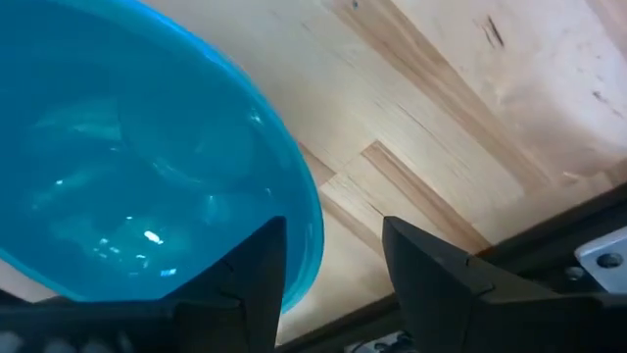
left/right + up/down from the tool axis to the teal bowl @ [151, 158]
(Unit: centimetres) Format: JSON Count right and up as positive.
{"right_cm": -8.9, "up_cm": 0.8}
find the forward offset of the teal bowl from the fingertips along the tool axis
(Unit: centimetres) Format: JSON
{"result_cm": 5.4}
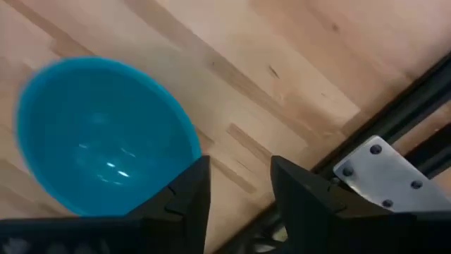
find the forward offset of the bowl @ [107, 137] from the fingertips along the tool axis
(Unit: centimetres) Format: JSON
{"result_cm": 12.0}
